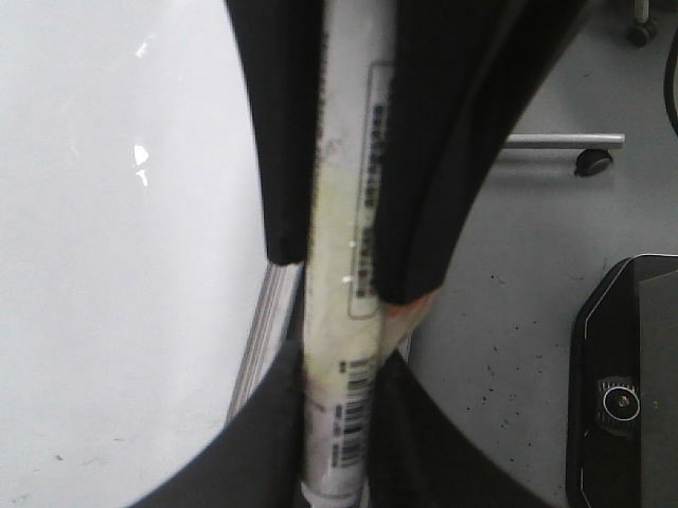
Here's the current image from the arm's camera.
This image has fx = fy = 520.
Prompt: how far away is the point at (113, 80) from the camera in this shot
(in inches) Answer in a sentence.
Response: The point at (113, 80) is at a depth of 10.3 in.

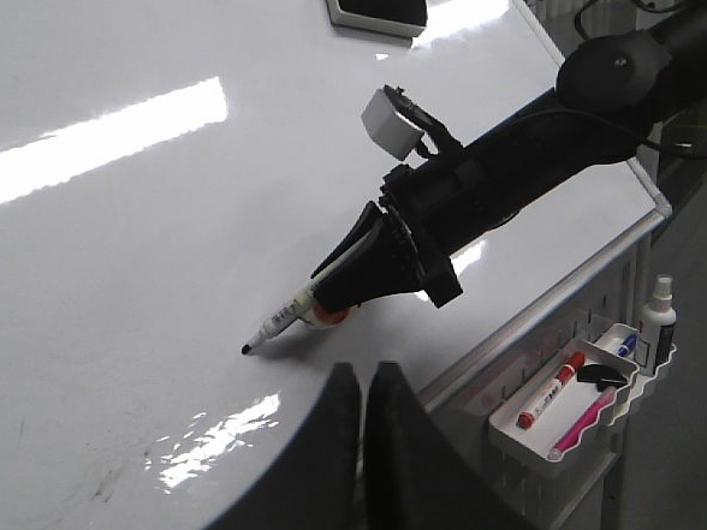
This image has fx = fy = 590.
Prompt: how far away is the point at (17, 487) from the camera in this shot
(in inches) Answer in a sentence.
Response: The point at (17, 487) is at a depth of 13.6 in.

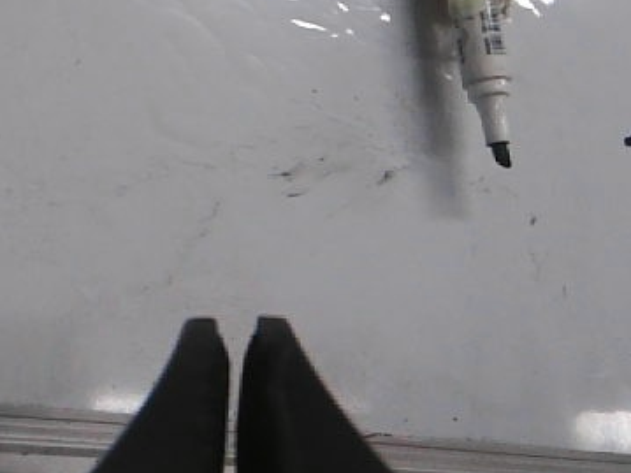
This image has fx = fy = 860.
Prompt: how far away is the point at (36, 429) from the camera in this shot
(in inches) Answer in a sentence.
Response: The point at (36, 429) is at a depth of 8.6 in.

